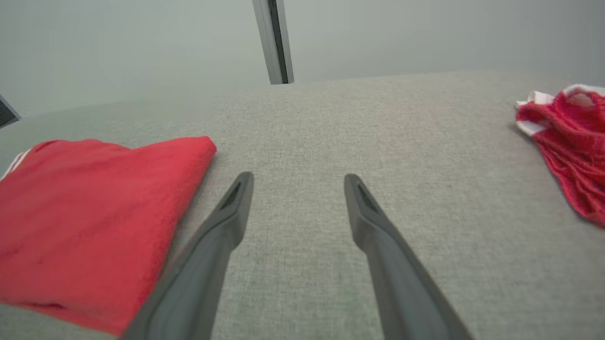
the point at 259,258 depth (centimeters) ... 14.4
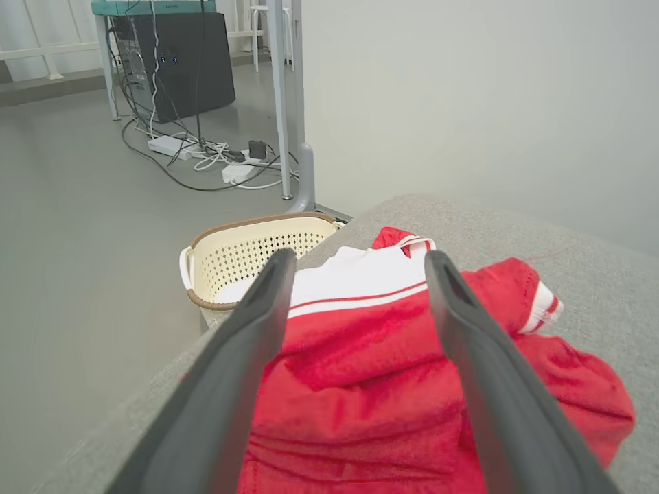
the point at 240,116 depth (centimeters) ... 174.2
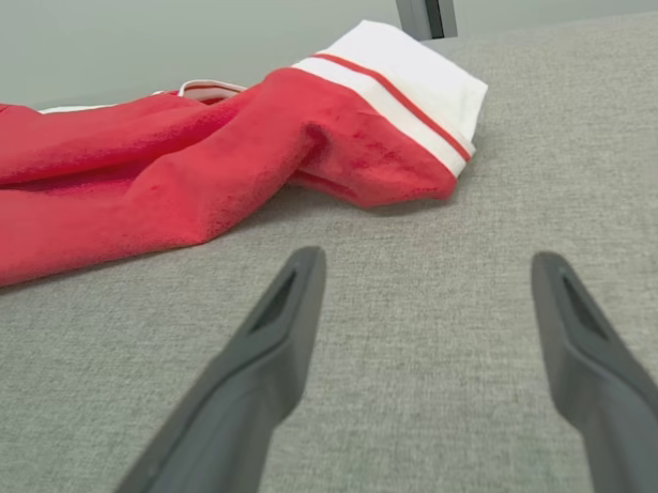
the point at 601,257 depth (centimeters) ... 16.5
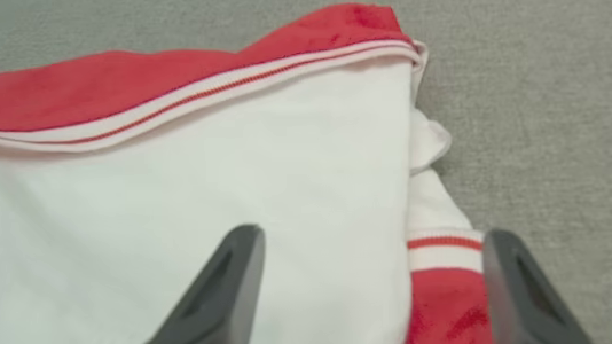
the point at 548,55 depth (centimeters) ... 20.5
